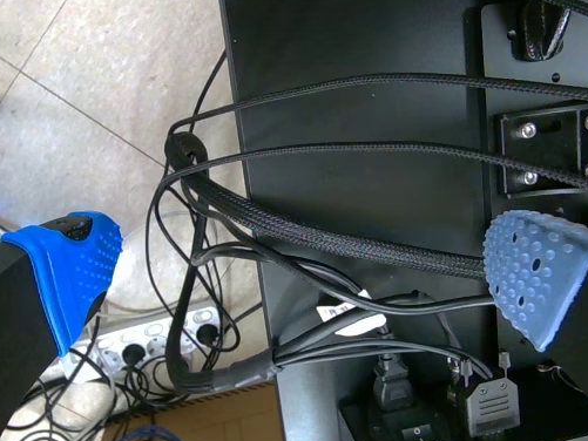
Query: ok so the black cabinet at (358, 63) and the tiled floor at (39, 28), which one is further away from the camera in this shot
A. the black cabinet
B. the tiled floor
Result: B
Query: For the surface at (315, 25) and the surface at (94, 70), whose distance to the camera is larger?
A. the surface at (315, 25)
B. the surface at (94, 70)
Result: B
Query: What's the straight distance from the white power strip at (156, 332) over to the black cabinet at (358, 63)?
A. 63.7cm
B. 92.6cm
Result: A
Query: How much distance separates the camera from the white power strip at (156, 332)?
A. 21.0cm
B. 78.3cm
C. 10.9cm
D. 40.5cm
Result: B
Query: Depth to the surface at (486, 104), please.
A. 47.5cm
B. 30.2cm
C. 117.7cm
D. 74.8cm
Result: B
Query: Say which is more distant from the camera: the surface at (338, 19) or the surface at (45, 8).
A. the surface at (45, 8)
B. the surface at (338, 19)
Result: A
